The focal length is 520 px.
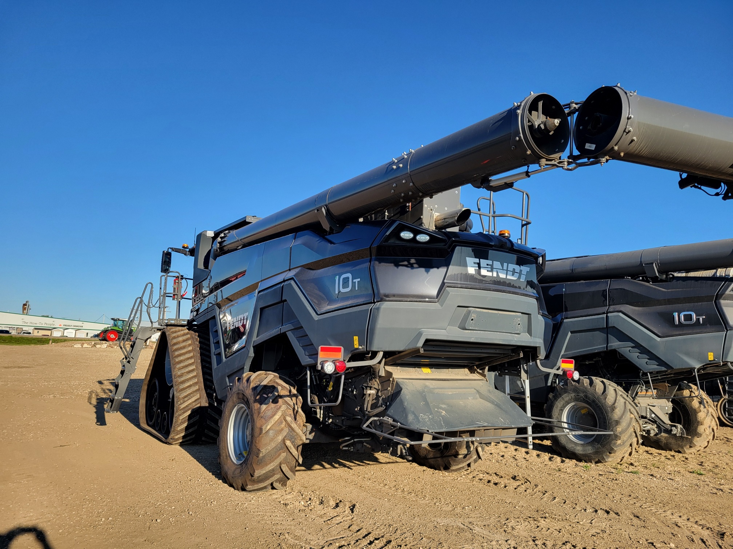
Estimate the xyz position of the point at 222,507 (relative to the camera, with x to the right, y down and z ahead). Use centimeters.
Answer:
(-127, 206, 458)

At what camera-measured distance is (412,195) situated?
467cm

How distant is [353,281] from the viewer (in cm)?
491

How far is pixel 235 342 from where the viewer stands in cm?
684

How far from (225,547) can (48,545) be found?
124 centimetres

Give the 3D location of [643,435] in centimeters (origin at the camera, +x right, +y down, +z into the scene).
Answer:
(450, 261, 841)

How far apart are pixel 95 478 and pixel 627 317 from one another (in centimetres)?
799

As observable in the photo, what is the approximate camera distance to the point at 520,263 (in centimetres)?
544

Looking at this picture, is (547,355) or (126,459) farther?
(547,355)

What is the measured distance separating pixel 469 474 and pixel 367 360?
2498mm

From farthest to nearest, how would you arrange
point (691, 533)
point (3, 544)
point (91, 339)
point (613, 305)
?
point (91, 339)
point (613, 305)
point (691, 533)
point (3, 544)

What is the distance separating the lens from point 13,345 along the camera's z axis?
119 feet

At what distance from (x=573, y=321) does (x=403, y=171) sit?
601 cm

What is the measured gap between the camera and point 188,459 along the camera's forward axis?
6.60 meters

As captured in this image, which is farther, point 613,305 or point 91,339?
point 91,339

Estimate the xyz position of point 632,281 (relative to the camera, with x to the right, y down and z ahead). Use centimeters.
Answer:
(447, 13, 873)

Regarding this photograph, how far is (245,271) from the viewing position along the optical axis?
23.1ft

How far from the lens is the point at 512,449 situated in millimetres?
8062

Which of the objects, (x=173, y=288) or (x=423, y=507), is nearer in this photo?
(x=423, y=507)

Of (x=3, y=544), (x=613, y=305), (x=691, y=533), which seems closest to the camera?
(x=3, y=544)

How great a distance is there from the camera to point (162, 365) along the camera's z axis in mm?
8922

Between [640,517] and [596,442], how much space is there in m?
2.53

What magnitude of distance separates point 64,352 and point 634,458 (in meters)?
30.5
